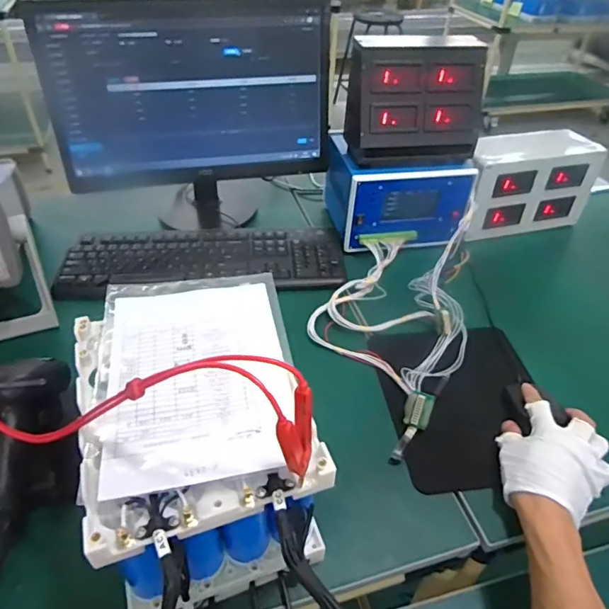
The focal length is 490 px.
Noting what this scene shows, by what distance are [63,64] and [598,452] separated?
0.846m

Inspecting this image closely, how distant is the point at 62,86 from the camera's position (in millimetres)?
720

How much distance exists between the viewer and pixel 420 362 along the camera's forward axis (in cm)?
65.8

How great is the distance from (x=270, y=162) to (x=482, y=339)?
0.464 metres

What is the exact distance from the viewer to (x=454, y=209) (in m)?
0.810

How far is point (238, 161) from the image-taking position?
0.858 metres

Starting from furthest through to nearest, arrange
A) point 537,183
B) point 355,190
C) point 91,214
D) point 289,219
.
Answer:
point 289,219, point 91,214, point 537,183, point 355,190

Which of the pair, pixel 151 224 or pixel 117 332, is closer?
pixel 117 332

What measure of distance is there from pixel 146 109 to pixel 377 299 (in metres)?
0.468

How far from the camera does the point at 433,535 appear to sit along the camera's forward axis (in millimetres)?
504

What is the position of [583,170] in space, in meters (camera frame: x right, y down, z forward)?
(0.482, -0.231, 0.849)

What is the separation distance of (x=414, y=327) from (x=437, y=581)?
0.317 meters

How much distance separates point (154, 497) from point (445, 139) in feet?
2.124

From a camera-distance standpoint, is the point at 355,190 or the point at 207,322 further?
the point at 355,190

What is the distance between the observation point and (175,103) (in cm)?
77.9

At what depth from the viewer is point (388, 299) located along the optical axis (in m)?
0.761

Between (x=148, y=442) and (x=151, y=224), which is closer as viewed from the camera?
(x=148, y=442)

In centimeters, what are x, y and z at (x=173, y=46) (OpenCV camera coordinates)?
(-19.5, -38.6, 73.7)

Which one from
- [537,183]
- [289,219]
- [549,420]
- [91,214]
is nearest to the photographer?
[549,420]

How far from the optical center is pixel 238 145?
84.0cm

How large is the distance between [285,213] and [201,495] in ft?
2.636

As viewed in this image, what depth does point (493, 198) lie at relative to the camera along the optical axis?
82.9 cm

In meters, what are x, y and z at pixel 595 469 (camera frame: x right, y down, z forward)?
(0.296, 0.168, 0.502)
